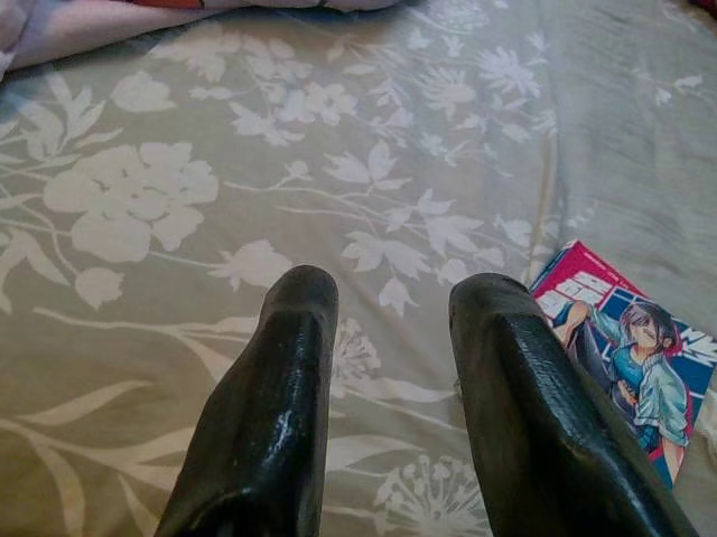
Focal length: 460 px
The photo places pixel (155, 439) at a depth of 26.3 cm.
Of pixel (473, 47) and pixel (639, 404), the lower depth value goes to pixel (639, 404).
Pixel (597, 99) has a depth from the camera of 57.0 cm.
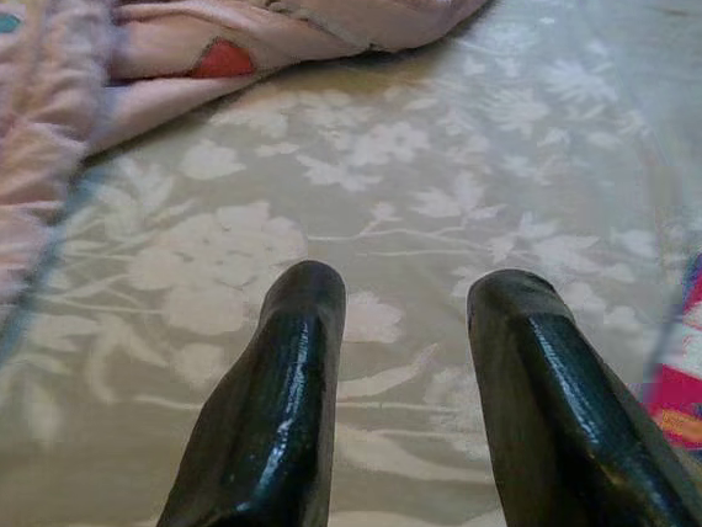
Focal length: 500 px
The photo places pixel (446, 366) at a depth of 30.4 cm.
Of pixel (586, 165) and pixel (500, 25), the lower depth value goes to pixel (586, 165).
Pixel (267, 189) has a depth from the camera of 40.0 cm.
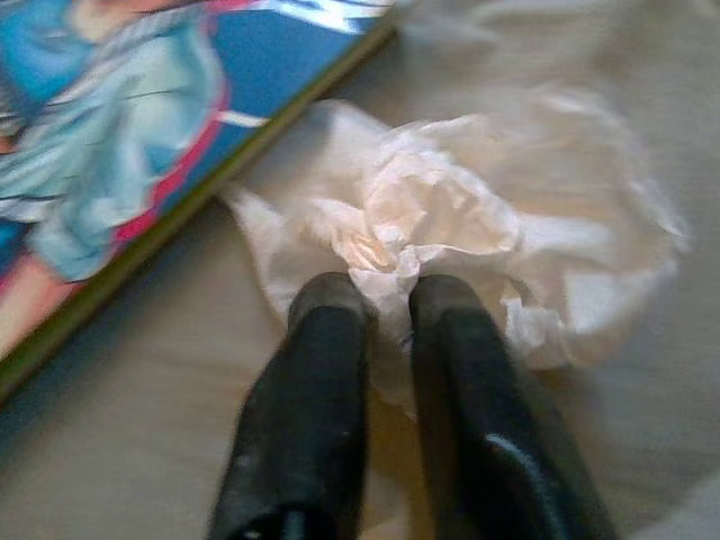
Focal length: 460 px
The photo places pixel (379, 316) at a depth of 9.3 cm.
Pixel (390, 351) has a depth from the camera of 9.1 cm.
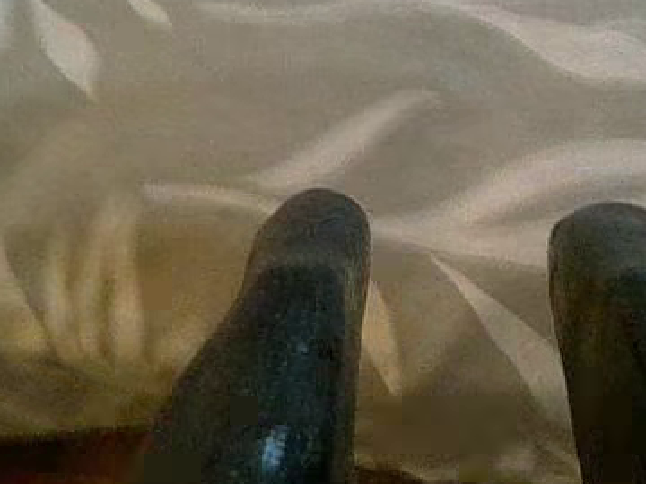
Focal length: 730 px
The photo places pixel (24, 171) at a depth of 24.3 cm.
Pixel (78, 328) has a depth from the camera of 24.2 cm.
